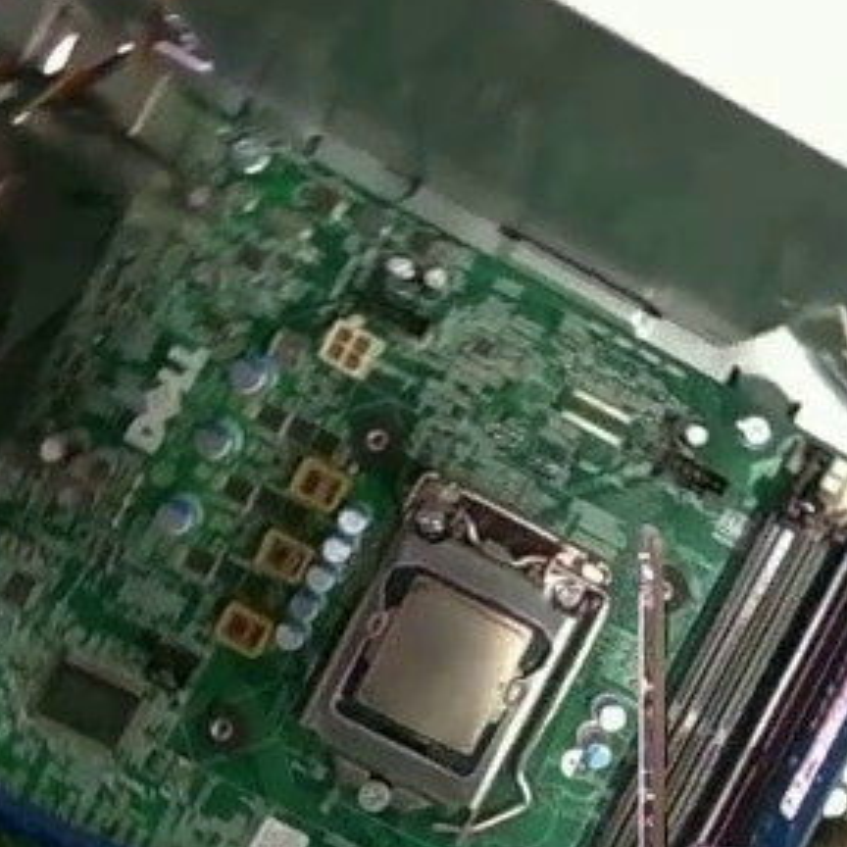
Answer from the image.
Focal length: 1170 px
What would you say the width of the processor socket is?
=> 50 mm
